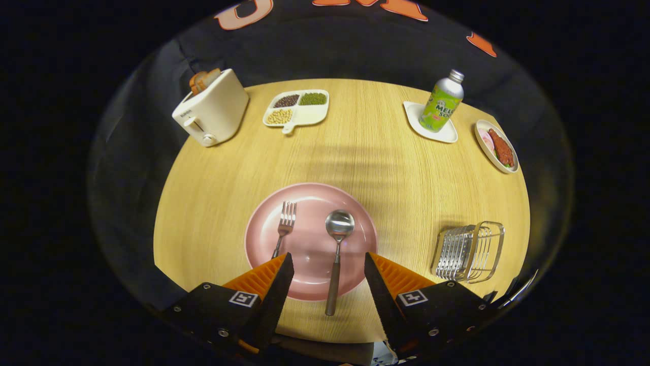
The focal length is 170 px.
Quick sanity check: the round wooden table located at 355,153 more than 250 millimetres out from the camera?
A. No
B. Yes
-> B
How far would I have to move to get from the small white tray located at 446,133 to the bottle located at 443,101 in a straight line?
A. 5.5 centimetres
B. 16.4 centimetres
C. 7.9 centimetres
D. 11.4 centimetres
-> D
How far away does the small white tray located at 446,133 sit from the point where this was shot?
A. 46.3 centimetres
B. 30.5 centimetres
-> B
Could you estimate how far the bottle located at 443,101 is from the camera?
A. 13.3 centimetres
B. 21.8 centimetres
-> B
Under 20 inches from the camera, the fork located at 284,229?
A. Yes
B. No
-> A
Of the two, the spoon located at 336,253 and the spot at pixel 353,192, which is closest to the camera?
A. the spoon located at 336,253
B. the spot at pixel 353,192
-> A
